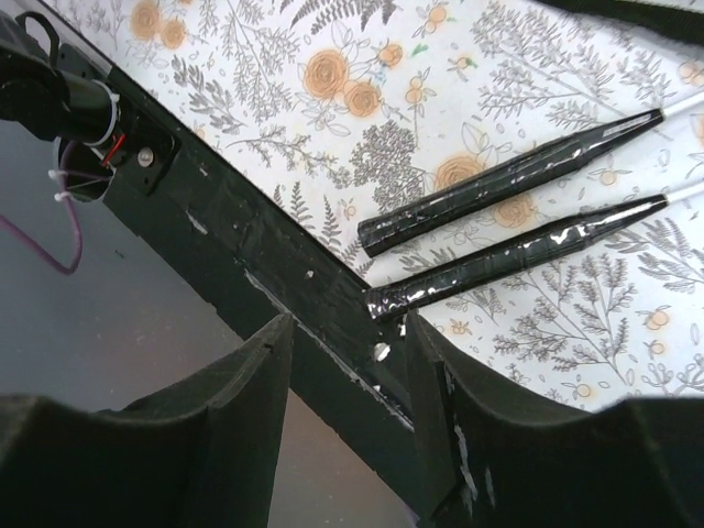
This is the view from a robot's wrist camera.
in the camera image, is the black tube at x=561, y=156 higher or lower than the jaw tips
The black tube at x=561, y=156 is higher in the camera image.
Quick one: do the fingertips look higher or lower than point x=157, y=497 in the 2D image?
The fingertips are higher in the 2D image.
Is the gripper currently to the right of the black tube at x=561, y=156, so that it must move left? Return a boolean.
false
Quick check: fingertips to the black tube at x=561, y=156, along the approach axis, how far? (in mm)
Still 151 mm.
